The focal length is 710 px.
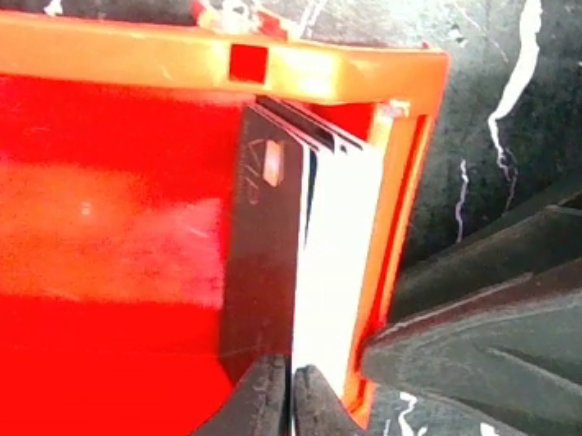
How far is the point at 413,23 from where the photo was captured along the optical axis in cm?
21.0

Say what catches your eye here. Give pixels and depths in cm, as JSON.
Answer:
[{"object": "dark credit card", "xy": [268, 243], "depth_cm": 18.3}]

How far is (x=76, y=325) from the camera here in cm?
22.1

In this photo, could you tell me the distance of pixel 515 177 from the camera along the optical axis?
0.759ft

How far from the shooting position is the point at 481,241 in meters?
0.204

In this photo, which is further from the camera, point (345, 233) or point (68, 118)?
point (68, 118)

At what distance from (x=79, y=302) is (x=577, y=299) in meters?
0.144

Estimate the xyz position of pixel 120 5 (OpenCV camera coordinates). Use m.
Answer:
(-0.045, -0.056, 0.196)

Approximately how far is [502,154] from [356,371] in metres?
0.085

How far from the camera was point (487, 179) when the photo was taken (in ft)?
0.755

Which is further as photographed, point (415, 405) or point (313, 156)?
point (415, 405)

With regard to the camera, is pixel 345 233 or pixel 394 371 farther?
pixel 394 371

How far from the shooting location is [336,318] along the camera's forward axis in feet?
0.571

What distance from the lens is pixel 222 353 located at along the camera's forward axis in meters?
0.228

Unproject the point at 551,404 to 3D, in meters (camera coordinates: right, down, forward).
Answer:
(0.072, 0.052, 0.191)

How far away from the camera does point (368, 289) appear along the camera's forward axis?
0.607 ft

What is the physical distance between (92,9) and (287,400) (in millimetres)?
119

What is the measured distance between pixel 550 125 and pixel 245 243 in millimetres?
105
